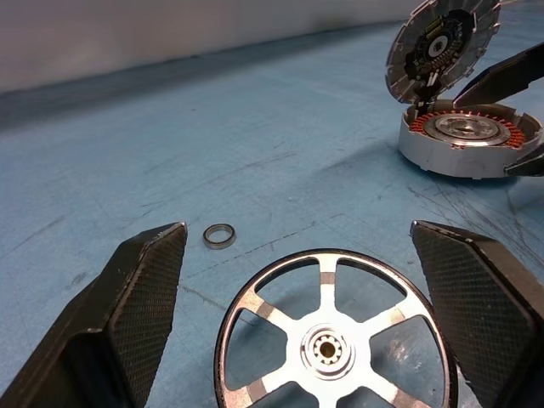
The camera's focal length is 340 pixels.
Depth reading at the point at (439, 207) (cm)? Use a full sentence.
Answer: In this image, the depth of the point at (439, 207) is roughly 22.0 centimeters.
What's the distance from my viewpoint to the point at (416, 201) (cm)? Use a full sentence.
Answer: The point at (416, 201) is at a depth of 22.6 centimeters.
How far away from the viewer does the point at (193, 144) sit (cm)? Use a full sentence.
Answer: The depth of the point at (193, 144) is 31.7 centimeters.
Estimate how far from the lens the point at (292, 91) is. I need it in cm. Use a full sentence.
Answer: The distance from the camera to the point at (292, 91) is 43.0 centimeters.
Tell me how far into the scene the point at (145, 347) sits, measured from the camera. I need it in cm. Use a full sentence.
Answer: The estimated depth of the point at (145, 347) from the camera is 7.4 centimeters.
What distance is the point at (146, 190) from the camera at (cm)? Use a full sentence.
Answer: The scene depth at the point at (146, 190) is 25.8 centimeters.
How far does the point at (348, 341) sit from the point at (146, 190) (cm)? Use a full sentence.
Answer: The distance from the point at (146, 190) to the point at (348, 341) is 19.7 centimeters.
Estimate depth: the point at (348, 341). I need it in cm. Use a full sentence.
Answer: From where the picture was taken, the point at (348, 341) is about 11.8 centimeters away.
